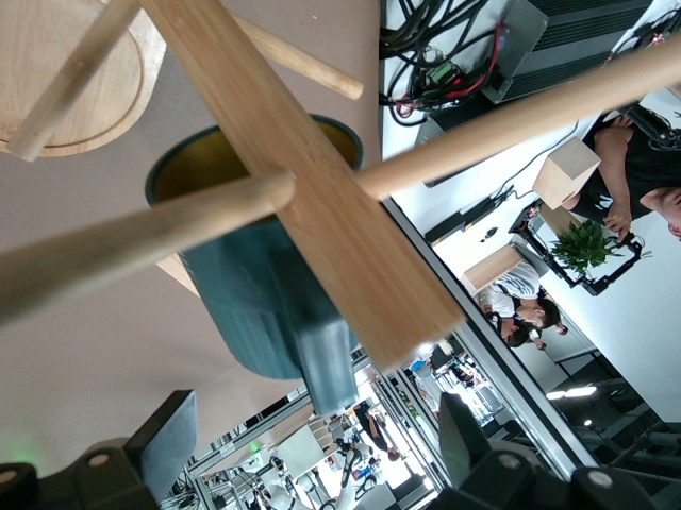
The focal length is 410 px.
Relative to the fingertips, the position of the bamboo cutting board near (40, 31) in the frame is higher.
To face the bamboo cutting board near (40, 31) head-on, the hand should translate 17 cm to the left and 19 cm up.
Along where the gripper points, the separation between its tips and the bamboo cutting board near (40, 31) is 10 cm.
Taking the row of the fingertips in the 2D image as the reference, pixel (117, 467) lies below it.
